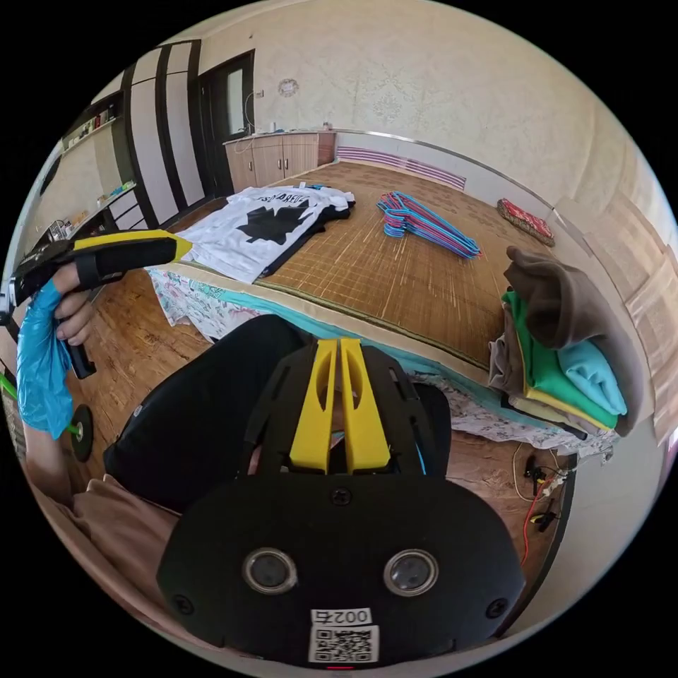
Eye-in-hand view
### If you measured straight from point (219, 290) to point (231, 228) with a ruler, what would you get, in m?
0.335

### How far is point (345, 258) from me, looking through this camera, in m?
0.567

### Estimate the real-world distance between point (316, 265) and point (462, 468). I need it in m.
1.133

### What is the distance between the camera and point (482, 294), in m?
0.557

### Please determine whether point (462, 468) is closer to the camera than point (316, 265).
No.

### Checking: how far is point (219, 290) from my camera right now, in m?
0.478

### Find the depth of point (279, 304). I need it in m.
0.444

### How far is point (231, 228) from me, looking through this camera, in m?
0.618

